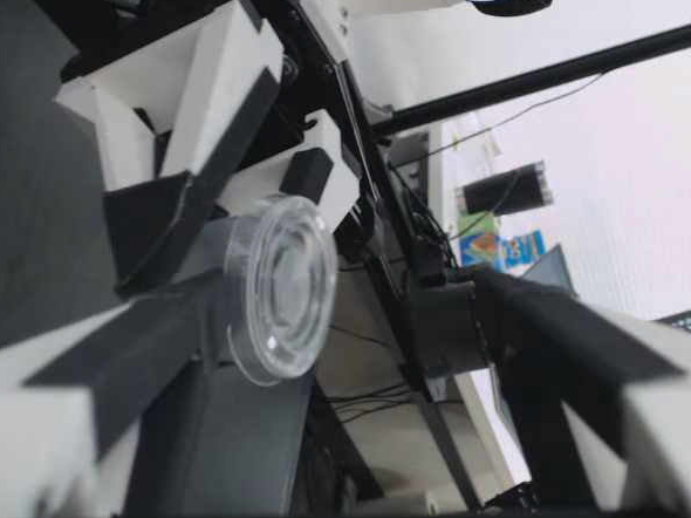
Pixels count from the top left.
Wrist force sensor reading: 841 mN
Input: In this image, is the spot at pixel <226, 417> over 20 cm away from the camera? (yes/no)
Output: Yes.
Input: The dark tabletop at <20, 149> — depth?
Output: 30.5 cm.
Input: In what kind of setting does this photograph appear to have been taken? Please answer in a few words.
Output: An indoor robotics workspace
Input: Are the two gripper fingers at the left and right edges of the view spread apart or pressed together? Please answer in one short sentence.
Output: The two fingers are spread apart.
Input: Check if the spot at pixel <59, 118> is closer to camera than the spot at pixel <2, 208>. (yes/no)
Output: No.
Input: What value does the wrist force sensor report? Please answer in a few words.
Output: 841 mN
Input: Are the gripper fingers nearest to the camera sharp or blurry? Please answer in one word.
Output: Blurry
